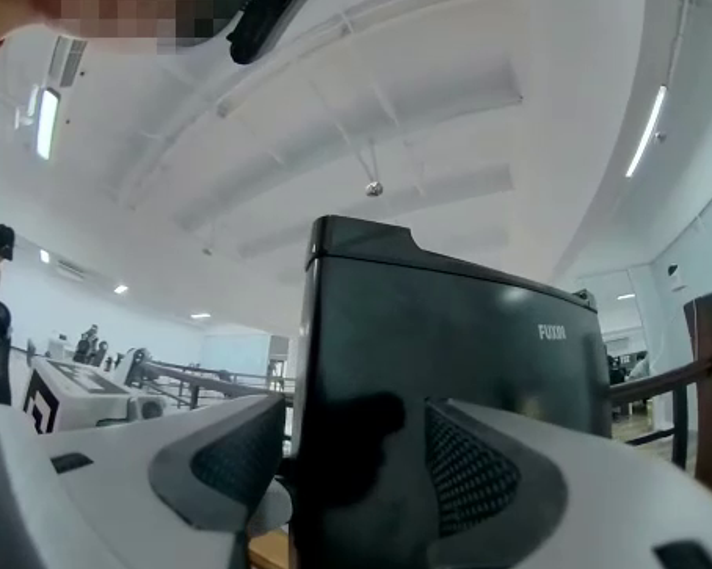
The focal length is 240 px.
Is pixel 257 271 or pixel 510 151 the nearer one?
pixel 510 151

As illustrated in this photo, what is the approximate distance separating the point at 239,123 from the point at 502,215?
4.304 m

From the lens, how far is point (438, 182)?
332.6 cm

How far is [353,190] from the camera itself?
3.550 metres

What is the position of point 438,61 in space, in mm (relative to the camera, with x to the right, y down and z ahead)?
(806, -2134, 1686)

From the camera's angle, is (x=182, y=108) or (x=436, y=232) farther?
(x=436, y=232)

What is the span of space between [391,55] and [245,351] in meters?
7.555

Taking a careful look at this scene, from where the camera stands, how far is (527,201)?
2.606 meters

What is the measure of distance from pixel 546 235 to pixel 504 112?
1455 mm

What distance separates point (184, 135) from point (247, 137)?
0.751m

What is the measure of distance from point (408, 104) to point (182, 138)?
259.0 centimetres

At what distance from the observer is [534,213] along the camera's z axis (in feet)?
8.199

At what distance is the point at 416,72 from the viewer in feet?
5.968

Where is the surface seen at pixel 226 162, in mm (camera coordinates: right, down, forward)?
(-1793, -1686, 2798)

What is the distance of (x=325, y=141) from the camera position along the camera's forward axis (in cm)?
264.9

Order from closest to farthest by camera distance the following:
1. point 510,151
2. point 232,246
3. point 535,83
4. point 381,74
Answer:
point 535,83 → point 381,74 → point 510,151 → point 232,246

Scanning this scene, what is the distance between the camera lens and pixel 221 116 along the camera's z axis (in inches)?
77.65

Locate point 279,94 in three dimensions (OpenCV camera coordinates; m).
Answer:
(-0.801, -2.001, 2.014)

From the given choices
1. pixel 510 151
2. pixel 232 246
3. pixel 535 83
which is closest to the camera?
pixel 535 83

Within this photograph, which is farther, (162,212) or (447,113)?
(162,212)

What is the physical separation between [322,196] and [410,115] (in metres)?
1.880

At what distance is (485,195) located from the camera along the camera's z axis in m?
3.248

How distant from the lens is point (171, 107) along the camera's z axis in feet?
5.872
